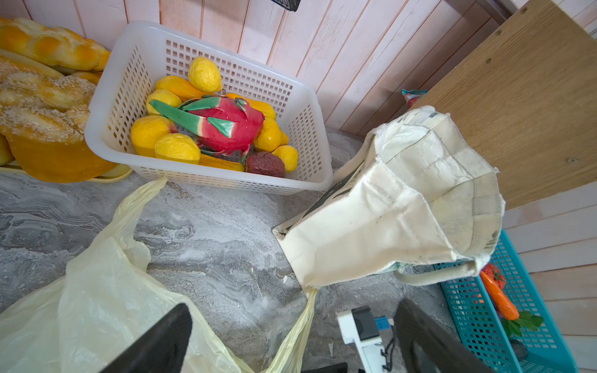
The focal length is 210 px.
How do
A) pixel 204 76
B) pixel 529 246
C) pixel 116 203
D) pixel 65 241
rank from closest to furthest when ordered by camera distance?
pixel 65 241
pixel 116 203
pixel 204 76
pixel 529 246

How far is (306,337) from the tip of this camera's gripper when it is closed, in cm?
29.6

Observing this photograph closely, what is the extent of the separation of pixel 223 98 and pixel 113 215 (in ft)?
0.752

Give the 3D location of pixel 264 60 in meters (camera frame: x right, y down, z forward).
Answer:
(-0.063, -0.274, 0.462)

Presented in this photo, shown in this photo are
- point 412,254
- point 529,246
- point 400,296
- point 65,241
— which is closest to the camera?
point 412,254

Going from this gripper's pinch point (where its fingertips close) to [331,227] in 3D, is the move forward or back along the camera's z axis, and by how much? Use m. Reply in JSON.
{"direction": "forward", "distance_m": 0.204}

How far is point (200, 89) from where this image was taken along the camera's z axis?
38.1 cm

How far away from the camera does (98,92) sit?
263 mm

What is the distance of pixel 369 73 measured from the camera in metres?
0.526

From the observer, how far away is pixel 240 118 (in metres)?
0.353

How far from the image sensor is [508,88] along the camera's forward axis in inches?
13.89

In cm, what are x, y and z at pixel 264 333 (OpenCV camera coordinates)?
(-4.3, 20.3, 32.3)

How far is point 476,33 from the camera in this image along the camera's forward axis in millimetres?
483

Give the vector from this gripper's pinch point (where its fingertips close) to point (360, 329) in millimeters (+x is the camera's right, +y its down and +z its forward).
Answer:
(84, 107, 163)

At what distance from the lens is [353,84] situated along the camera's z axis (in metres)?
0.546

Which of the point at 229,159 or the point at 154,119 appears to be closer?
the point at 154,119

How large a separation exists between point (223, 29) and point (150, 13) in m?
0.121

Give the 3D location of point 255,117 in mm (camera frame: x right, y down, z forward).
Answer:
(-66, -126, 375)

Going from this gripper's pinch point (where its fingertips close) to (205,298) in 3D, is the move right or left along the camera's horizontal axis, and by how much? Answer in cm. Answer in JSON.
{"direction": "left", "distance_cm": 12.7}

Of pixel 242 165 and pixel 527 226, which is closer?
pixel 242 165

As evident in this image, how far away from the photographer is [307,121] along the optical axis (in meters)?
0.462

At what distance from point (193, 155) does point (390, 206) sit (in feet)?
0.881

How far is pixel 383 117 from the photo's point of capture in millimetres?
658

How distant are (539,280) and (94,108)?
1015mm

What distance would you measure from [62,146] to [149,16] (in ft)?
0.881

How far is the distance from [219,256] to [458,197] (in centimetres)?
41.4

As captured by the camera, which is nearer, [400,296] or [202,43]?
[202,43]
